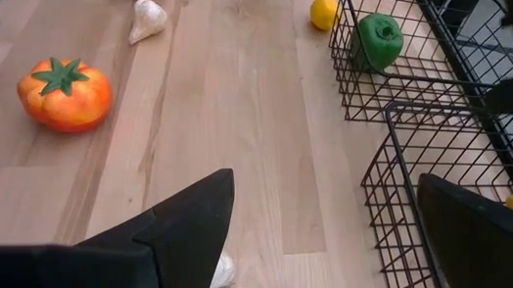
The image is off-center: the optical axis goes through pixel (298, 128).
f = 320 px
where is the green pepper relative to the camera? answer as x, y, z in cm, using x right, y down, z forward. (12.0, -15.0, 47.6)
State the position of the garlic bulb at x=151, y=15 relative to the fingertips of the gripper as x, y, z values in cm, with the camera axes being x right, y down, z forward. (-21.5, -17.7, 32.5)
